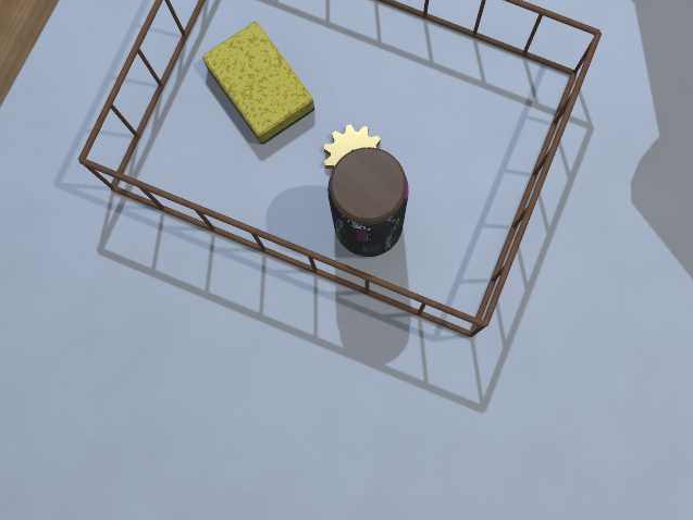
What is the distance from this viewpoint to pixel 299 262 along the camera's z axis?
76.4 centimetres

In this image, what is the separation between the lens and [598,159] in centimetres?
77.9

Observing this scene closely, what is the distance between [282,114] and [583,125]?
0.272m

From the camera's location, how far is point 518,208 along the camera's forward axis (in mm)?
769

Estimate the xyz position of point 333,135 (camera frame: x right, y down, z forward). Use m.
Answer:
(-0.012, -0.111, 0.778)

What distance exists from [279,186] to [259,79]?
0.095 meters

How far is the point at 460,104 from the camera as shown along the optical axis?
2.595 ft

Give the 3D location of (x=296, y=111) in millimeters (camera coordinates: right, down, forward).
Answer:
(-44, -130, 766)

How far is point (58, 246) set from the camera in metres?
0.778

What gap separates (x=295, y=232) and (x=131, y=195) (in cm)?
14.9

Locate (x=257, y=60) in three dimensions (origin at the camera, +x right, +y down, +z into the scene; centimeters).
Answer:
(-7.9, -17.6, 77.3)

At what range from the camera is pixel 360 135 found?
77.7cm

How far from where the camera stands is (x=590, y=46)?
703 mm

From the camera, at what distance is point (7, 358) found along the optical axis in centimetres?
76.3

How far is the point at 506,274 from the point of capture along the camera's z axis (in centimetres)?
67.1
